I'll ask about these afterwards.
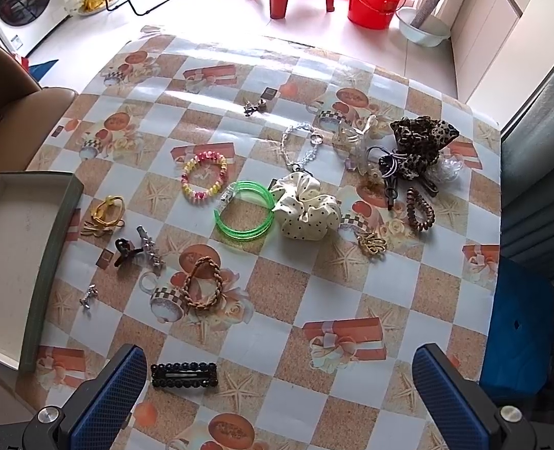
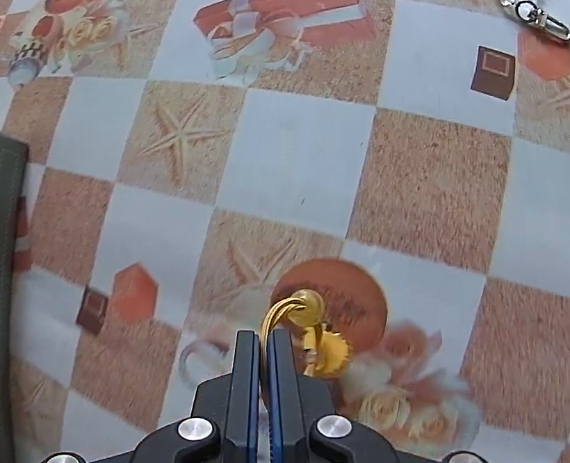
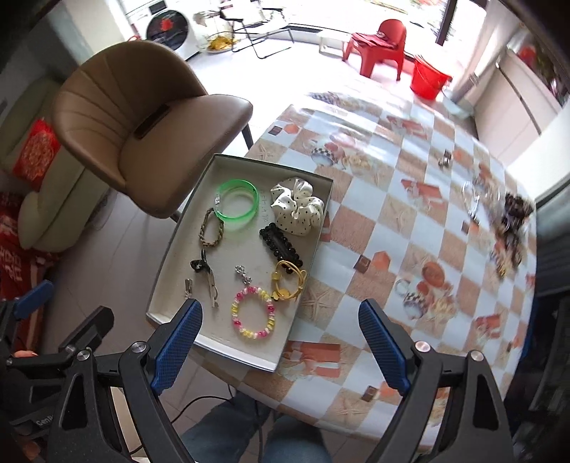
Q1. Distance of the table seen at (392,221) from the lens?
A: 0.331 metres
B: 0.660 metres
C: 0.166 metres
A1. A

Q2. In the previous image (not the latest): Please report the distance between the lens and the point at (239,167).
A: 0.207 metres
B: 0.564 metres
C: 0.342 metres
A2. A

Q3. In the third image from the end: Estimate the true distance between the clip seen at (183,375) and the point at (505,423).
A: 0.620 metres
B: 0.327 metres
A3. B

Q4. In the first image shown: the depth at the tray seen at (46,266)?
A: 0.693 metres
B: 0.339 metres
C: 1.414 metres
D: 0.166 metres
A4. B

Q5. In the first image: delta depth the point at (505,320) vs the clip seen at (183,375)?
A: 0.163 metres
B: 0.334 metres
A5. A

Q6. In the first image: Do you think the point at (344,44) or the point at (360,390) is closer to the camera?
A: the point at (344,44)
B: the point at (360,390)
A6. B

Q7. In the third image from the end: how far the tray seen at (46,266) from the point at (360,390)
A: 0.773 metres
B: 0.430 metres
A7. B

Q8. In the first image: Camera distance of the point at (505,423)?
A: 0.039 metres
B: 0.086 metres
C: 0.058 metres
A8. C

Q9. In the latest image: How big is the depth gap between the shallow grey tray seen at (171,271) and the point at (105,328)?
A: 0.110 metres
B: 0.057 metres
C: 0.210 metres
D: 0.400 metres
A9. C

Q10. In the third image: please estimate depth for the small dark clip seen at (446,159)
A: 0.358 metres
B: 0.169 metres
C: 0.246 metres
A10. A

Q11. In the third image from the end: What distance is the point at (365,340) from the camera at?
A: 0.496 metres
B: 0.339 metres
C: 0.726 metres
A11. B

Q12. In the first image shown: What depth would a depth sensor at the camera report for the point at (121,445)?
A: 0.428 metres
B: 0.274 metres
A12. B

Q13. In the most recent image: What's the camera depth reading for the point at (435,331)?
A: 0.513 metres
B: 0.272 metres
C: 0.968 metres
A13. B

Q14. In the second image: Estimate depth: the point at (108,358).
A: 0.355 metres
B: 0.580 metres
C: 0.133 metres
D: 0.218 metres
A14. D

